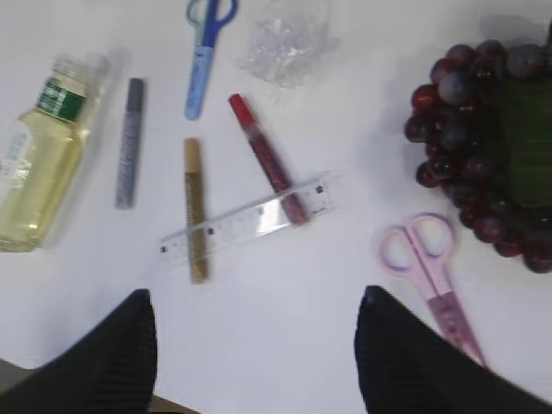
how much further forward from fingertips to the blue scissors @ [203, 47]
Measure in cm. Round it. 34 centimeters
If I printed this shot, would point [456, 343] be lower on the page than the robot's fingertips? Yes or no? yes
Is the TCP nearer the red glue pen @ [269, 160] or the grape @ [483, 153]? the grape
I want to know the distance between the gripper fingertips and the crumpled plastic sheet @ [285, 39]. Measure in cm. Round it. 31 centimeters
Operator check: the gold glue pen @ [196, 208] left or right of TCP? left
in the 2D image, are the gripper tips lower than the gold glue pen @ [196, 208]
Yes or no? yes
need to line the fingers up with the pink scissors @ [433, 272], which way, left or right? right
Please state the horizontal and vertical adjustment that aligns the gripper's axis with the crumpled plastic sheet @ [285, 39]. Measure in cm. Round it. right: 3 centimeters and up: 4 centimeters
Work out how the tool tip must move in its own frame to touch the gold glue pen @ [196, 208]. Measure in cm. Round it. left: 4 centimeters, down: 9 centimeters and forward: 26 centimeters
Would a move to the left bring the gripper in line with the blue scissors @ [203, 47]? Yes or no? yes
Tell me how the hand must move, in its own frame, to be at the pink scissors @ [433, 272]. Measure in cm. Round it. right: 12 centimeters, down: 9 centimeters and forward: 15 centimeters
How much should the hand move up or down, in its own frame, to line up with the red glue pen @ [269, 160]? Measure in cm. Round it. down: 5 centimeters
